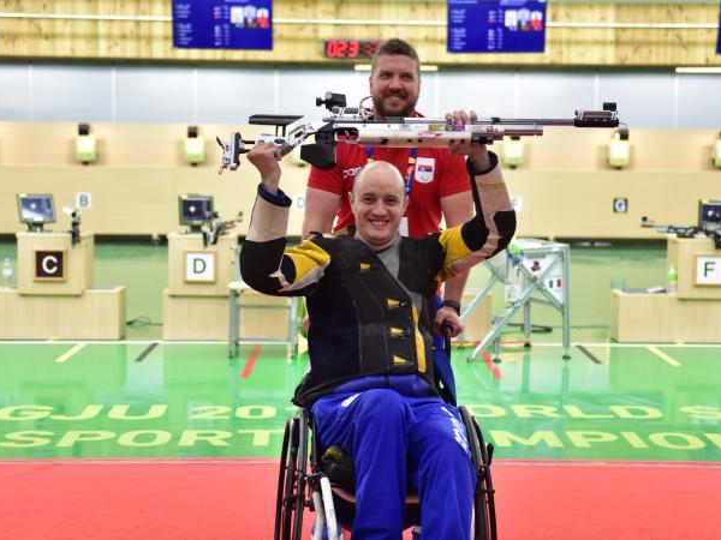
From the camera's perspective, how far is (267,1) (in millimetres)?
14589

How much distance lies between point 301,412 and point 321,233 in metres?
0.83

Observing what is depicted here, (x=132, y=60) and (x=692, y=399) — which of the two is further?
(x=132, y=60)

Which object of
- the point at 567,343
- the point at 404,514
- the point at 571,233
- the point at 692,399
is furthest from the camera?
the point at 571,233

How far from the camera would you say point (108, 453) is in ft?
15.9

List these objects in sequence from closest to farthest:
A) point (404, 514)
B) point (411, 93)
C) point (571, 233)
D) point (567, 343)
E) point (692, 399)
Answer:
point (404, 514) < point (411, 93) < point (692, 399) < point (567, 343) < point (571, 233)

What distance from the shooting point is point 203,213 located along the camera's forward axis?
8.09 meters

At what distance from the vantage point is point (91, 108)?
1729cm

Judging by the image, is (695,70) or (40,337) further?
(695,70)

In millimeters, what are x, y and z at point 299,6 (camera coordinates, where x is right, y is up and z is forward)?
(-974, 4238, 16786)

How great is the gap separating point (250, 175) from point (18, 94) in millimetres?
4204

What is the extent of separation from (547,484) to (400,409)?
1.83 meters

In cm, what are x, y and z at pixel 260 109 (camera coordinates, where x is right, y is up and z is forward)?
(-166, 265, 1730)

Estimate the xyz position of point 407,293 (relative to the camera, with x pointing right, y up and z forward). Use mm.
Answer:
(142, -70, 3111)

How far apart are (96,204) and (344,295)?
559 inches

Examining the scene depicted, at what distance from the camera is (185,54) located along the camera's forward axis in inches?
661

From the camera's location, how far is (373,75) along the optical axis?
3.36 metres

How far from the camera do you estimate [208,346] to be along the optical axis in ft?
25.8

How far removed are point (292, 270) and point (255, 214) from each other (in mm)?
198

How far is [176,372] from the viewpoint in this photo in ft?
22.5

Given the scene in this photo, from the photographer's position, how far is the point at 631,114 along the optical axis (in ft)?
57.3

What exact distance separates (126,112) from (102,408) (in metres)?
12.2

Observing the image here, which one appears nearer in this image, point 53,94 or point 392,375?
point 392,375
